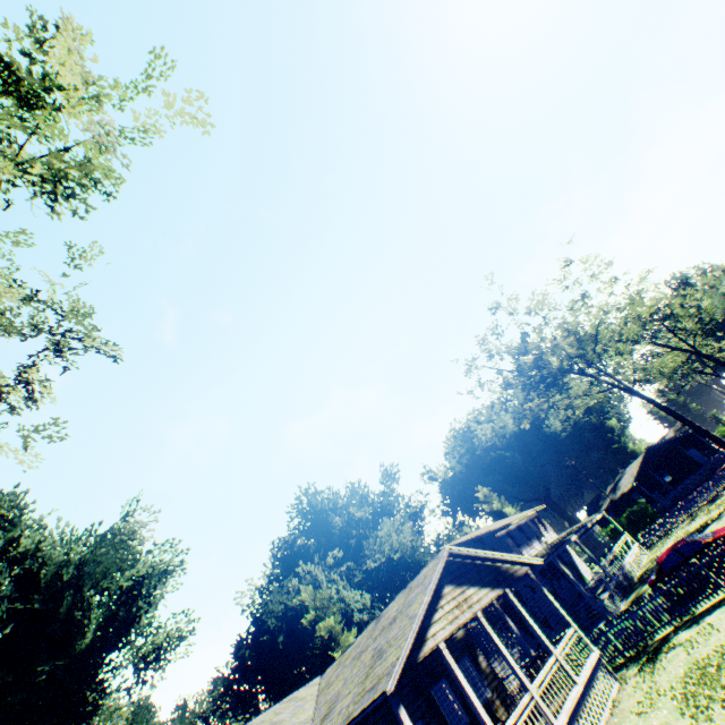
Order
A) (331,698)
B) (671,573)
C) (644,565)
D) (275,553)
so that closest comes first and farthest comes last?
(331,698)
(671,573)
(644,565)
(275,553)

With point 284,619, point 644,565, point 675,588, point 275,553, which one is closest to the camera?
point 675,588

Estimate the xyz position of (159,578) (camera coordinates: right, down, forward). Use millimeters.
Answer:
(-18739, 19887, 33406)

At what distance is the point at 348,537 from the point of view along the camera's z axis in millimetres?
52281

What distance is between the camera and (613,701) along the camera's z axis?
42.5 ft

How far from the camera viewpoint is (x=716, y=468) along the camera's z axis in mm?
46719

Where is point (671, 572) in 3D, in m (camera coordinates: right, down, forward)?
(13.97, 9.51, 16.41)

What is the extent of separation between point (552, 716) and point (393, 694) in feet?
19.3

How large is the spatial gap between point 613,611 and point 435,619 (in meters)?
17.8

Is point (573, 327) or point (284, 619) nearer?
point (573, 327)

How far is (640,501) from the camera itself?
46781 mm

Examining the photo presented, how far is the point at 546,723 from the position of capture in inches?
480

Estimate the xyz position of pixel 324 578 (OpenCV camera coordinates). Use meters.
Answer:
(-4.32, 24.56, 41.25)

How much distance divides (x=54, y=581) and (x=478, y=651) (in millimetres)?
34513

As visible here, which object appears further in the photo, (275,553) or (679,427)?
(679,427)

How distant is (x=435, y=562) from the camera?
1369cm

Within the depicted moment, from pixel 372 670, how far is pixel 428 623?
217 cm

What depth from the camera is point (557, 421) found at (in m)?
71.9

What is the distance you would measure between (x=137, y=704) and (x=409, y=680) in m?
61.7

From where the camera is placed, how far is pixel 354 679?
1201cm

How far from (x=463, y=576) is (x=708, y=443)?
53.0m

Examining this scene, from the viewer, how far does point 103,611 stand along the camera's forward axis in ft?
103

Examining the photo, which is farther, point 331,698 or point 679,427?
point 679,427
